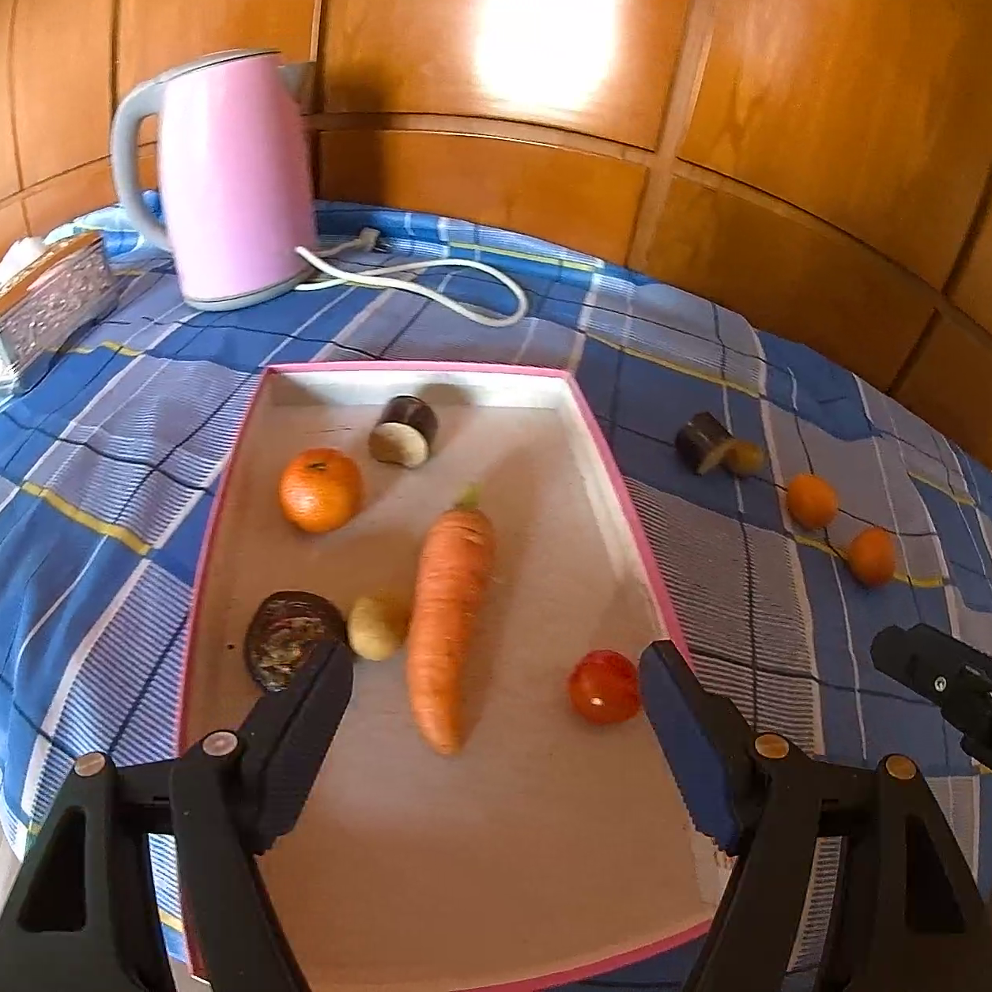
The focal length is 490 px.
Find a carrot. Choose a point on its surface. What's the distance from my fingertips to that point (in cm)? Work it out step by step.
Where the fingertips would meet: pixel (492, 642), depth ≈ 13.1 cm
Carrot: pixel (456, 558), depth ≈ 19.0 cm
Ahead = object depth - fingertip depth = 19.0 - 13.1 = 5.9 cm
Right of the fingertips ≈ -1.4 cm
Down from the fingertips ≈ -1.8 cm
Total distance = sqrt(ahead^2 + right^2 + down^2) = sqrt(5.9^2 + (-1.4)^2 + (-1.8)^2) = 6.3 cm
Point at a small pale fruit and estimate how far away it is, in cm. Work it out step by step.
Position in the image: (377, 619)
Edge pixels: (378, 595), (378, 660)
Apparent size = 660 - 595 = 65 px
Physical size ≈ 2.5 cm
Distance from the camera = focal length * physical size / apparent size = 490 * 2.5 / 65 = 18.8 cm
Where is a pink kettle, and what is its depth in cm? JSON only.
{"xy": [236, 194], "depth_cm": 29.3}
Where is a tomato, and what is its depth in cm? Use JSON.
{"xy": [605, 680], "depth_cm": 17.3}
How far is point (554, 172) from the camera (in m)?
0.41
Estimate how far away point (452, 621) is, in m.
0.18
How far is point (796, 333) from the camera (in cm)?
46.2
